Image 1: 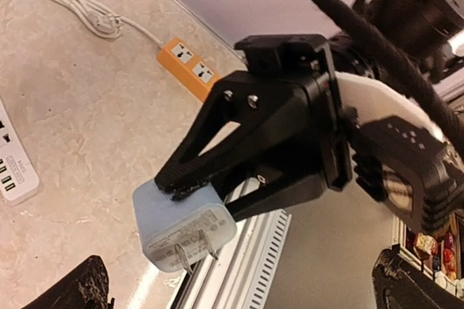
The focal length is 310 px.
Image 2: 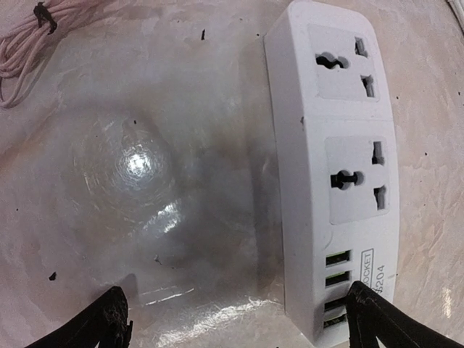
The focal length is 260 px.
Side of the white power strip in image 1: left.
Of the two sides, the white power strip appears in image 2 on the right.
